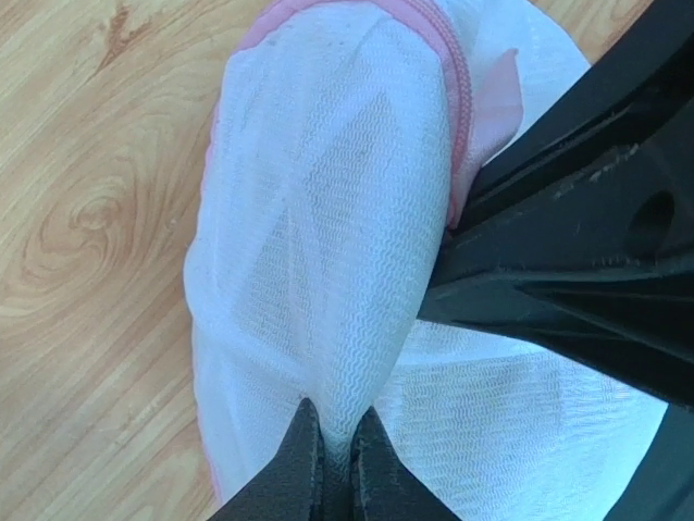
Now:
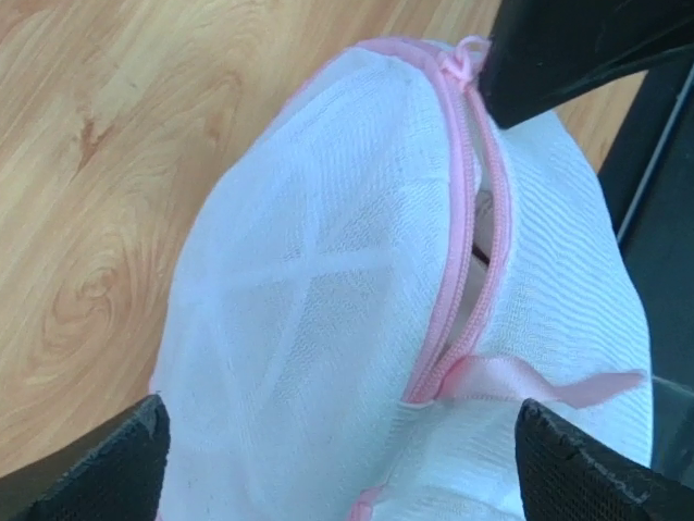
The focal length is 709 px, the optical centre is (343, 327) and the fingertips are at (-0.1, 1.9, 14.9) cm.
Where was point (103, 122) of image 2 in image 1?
[140, 15]
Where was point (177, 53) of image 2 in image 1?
out of view
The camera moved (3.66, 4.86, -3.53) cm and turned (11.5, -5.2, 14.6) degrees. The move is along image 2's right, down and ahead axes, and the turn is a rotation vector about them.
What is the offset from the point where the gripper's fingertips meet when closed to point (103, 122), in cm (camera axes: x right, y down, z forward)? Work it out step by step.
Same point in image 1: (140, 15)
Lens distortion: small
With the camera's turn undone = (140, 15) rotated by (-11.5, 5.2, -14.6) degrees = (168, 224)
Shift in y = 224 - 122 = 102 px
Pixels from centre = 224 - 327 = -103 px
Depth = (focal length * move down - pixels from centre * move ahead) / shift = (709 * 4.86 - (-103) * (-3.53)) / 102 = (3445.74 - 363.59) / 102 = 3082.15 / 102 = 30.2 cm
Right of the camera = (x - centre x) * depth / focal length = (103 - 343) * 30.2 / 709 = -10.2 cm
Down from the camera = (y - centre y) * depth / focal length = (122 - 327) * 30.2 / 709 = -8.7 cm
From the fingertips = (right, down, depth) - fingertips = (-10.2, -8.7, 30.2) - (-0.1, 1.9, 14.9) = (-10.1, -10.6, 15.3) cm
Between the fingers? no
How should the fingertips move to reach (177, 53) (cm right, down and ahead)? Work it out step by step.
Same point in image 1: out of view, so can't triangulate
Depth by eye ~ 31.5 cm
Right of the camera = (x - centre x) * depth / focal length = (177 - 343) * 31.5 / 709 = -7.4 cm
Down from the camera = (y - centre y) * depth / focal length = (53 - 327) * 31.5 / 709 = -12.2 cm
From the fingertips = (right, down, depth) - fingertips = (-7.4, -12.2, 31.5) - (-0.1, 1.9, 14.9) = (-7.3, -14.1, 16.6) cm
Between the fingers? no
